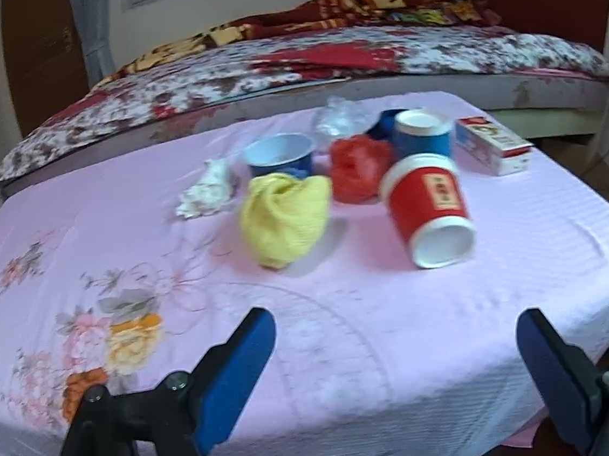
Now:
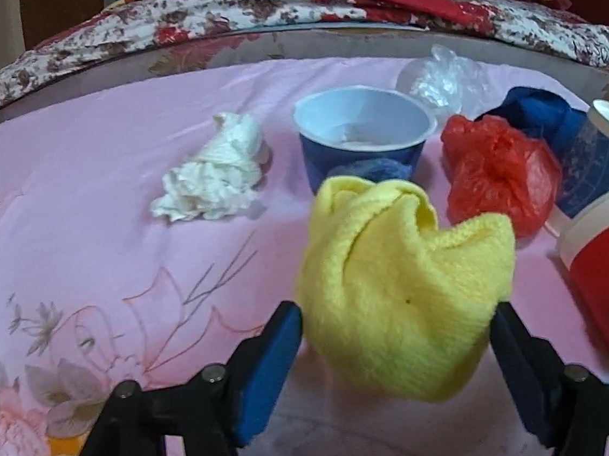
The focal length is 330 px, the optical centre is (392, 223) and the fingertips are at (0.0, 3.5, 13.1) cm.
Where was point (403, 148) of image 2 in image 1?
[295, 160]
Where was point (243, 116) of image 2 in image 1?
[220, 159]
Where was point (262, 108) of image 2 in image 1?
[233, 155]
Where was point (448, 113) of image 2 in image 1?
[338, 138]
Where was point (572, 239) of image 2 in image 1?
[383, 191]
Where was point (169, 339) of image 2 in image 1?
[186, 265]
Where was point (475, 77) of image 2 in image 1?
[359, 112]
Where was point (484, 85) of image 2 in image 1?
[367, 115]
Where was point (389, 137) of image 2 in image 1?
[293, 156]
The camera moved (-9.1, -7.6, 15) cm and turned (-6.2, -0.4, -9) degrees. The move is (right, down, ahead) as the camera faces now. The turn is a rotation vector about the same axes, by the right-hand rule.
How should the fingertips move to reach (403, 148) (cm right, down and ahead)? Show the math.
Match in image 1: (295, 160)
Lens distortion: too large to triangulate
Depth by eye ≈ 16.8 cm
Right of the camera = (x − centre x) × depth ÷ focal length = (403 − 392) × 16.8 ÷ 330 = 0.6 cm
Down from the camera = (y − centre y) × depth ÷ focal length = (148 − 223) × 16.8 ÷ 330 = -3.8 cm
From the fingertips = (right, down, depth) − fingertips = (0.6, -3.8, 16.8) − (0.0, 3.5, 13.1) = (0.6, -7.3, 3.7) cm
Between the fingers? no
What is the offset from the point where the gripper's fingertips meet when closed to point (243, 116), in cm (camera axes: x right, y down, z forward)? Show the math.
Match in image 1: (220, 159)
Lens distortion: too large to triangulate
Depth by eye ≈ 19.5 cm
Right of the camera ≈ -9.9 cm
Down from the camera ≈ -7.1 cm
From the fingertips = (right, down, depth) − fingertips = (-9.9, -7.1, 19.5) − (0.0, 3.5, 13.1) = (-9.9, -10.6, 6.4) cm
Between the fingers? no
